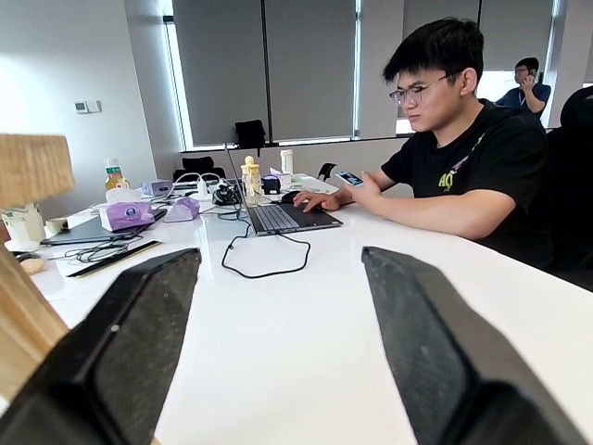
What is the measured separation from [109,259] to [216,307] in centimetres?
34.1

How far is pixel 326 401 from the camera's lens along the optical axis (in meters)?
0.25

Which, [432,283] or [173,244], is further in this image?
[173,244]

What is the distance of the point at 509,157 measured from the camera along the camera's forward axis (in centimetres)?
62.1

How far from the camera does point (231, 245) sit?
64.6 centimetres

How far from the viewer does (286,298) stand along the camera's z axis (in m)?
0.42

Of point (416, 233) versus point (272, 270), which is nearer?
point (272, 270)

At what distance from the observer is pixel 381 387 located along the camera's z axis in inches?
10.10

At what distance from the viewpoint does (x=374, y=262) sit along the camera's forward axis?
0.09 m

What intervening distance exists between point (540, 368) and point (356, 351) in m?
0.17

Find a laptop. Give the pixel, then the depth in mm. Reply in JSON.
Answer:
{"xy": [286, 218], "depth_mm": 825}

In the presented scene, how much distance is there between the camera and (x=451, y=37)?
642 millimetres

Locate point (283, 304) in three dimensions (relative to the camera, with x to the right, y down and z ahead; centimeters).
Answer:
(-0.5, 9.3, 39.9)

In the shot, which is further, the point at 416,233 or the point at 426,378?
the point at 416,233

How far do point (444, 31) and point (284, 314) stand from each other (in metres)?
0.73

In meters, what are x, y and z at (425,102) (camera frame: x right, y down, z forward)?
(0.346, -0.341, 0.704)

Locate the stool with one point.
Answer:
(32, 171)

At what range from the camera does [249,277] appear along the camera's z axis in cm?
48.6

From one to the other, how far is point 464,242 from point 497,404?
0.63 meters
